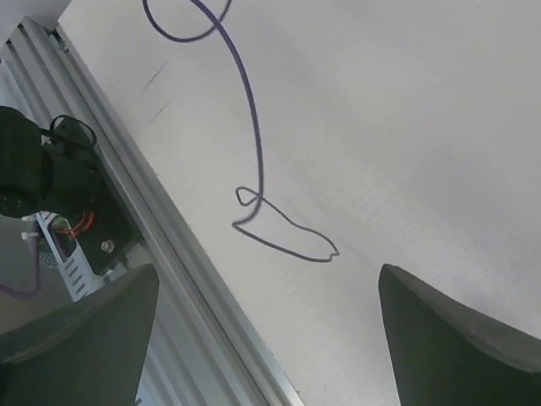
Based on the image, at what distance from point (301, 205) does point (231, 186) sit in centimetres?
7.4

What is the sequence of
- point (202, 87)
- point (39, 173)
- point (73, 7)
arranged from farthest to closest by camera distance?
point (73, 7), point (202, 87), point (39, 173)

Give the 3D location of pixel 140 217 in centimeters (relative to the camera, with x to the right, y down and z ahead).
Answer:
(-13.2, 1.4, 46.9)

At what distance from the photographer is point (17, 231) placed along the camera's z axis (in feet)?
1.85

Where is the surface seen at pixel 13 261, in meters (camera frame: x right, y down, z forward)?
(-0.313, 0.071, 0.556)

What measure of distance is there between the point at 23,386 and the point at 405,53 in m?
0.37

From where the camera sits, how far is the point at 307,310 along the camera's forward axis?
0.37 metres

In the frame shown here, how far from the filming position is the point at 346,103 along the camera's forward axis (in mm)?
388

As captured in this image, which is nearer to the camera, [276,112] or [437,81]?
[437,81]

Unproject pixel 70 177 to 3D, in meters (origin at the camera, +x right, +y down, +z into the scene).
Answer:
(-0.199, -0.027, 0.461)

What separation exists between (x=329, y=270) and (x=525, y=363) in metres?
0.29

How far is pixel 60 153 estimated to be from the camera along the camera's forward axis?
491 mm

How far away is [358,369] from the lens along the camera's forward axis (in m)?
0.34

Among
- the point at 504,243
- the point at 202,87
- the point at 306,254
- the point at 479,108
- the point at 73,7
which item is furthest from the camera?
the point at 73,7

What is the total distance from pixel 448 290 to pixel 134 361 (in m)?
0.26

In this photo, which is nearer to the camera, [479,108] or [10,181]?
[479,108]

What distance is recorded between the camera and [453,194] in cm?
33.5

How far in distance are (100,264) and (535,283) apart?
0.39m

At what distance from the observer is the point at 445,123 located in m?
0.35

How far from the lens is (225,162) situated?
0.43m

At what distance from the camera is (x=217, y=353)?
39.9cm

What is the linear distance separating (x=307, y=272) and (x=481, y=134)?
0.17m
